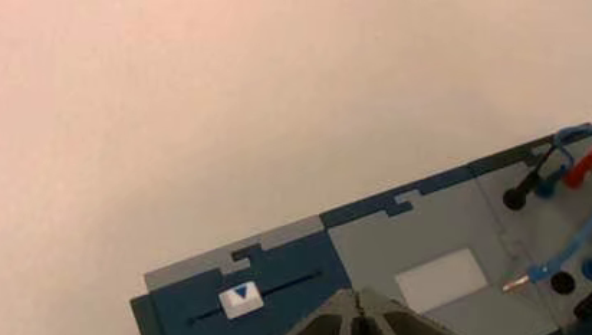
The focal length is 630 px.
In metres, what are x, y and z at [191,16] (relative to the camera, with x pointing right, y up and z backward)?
(-0.083, 0.120, -0.510)

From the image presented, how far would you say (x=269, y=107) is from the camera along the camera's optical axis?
18.82 inches

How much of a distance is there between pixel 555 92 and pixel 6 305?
0.447 m

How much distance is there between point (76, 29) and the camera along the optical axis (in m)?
0.489

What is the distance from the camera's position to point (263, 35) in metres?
0.511

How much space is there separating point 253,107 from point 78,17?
155 mm

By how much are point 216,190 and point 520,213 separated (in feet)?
0.667

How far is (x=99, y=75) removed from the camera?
47.2 cm

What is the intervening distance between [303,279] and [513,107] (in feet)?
0.906

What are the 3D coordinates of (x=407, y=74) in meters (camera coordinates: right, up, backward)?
(0.091, 0.076, -0.511)

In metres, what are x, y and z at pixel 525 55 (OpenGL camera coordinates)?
(0.199, 0.097, -0.539)

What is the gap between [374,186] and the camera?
0.457 meters

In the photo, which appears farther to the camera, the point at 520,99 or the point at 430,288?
the point at 520,99

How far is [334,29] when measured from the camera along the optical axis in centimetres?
52.4

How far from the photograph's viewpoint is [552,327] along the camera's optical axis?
33.2cm

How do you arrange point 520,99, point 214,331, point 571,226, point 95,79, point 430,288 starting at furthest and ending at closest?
point 520,99, point 95,79, point 571,226, point 430,288, point 214,331

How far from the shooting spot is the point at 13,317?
0.380m

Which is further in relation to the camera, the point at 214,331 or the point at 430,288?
the point at 430,288

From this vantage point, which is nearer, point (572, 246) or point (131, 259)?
point (572, 246)

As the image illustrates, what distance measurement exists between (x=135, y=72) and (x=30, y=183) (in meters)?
0.114

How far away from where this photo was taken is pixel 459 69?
0.521 m

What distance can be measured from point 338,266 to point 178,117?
0.193 m

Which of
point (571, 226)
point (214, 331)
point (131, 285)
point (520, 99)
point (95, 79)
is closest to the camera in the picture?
point (214, 331)
